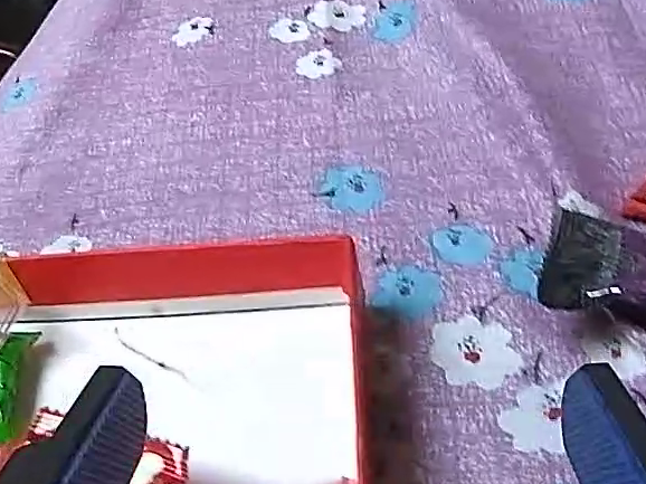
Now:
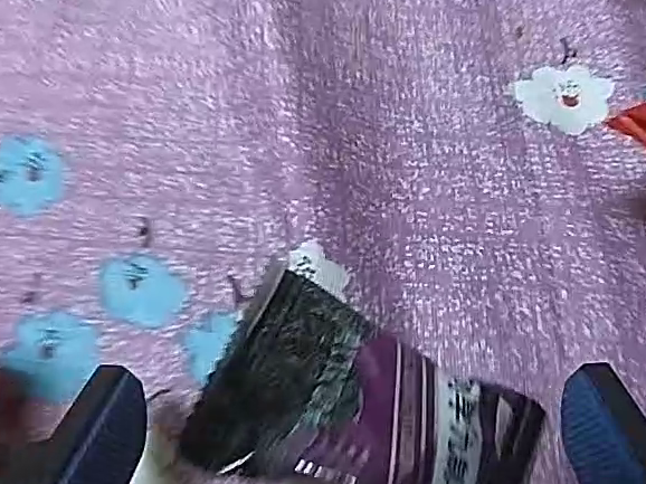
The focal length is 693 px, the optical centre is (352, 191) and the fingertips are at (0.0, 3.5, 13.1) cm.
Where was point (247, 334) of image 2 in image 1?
[552, 245]
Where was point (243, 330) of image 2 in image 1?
[548, 244]
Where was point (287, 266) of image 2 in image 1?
[561, 206]
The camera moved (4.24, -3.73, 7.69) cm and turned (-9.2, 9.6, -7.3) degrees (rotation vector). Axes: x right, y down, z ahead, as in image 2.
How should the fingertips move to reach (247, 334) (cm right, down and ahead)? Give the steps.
Same point in image 1: (552, 245)
Lens distortion: small
Without the rotation = (552, 245) rotated by (9.2, -9.6, 7.3) degrees = (430, 150)
Shift in y = 150 - 334 = -184 px
Pixels from centre = 150 - 191 = -41 px
Depth = (focal length * move down - pixels from centre * move ahead) / shift = (693 * (-3.73) - (-41) * 7.69) / (-184) = (-2584.89 - (-315.29)) / (-184) = -2269.6 / (-184) = 12.3 cm
Right of the camera = (x - centre x) * depth / focal length = (247 - 352) * 12.3 / 693 = -1.9 cm
Down from the camera = (y - centre y) * depth / focal length = (334 - 191) * 12.3 / 693 = 2.5 cm
Offset = (right, down, depth) - fingertips = (-1.9, 2.5, 12.3) - (0.0, 3.5, 13.1) = (-1.9, -1.0, -0.8) cm
Between the fingers? maybe
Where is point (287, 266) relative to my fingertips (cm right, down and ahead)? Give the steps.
Same point in image 1: (561, 206)
Lens distortion: small
Without the rotation = (561, 206) rotated by (9.2, -9.6, 7.3) degrees = (444, 114)
Shift in x = 444 - 287 = 157 px
Pixels from centre = 444 - 352 = 92 px
Depth = (focal length * move right - pixels from centre * move ahead) / shift = (693 * 4.24 - 92 * 7.69) / 157 = (2938.32 - 707.48) / 157 = 2230.84 / 157 = 14.2 cm
Right of the camera = (x - centre x) * depth / focal length = (287 - 352) * 14.2 / 693 = -1.3 cm
Down from the camera = (y - centre y) * depth / focal length = (266 - 191) * 14.2 / 693 = 1.5 cm
Offset = (right, down, depth) - fingertips = (-1.3, 1.5, 14.2) - (0.0, 3.5, 13.1) = (-1.3, -2.0, 1.1) cm
Between the fingers? no
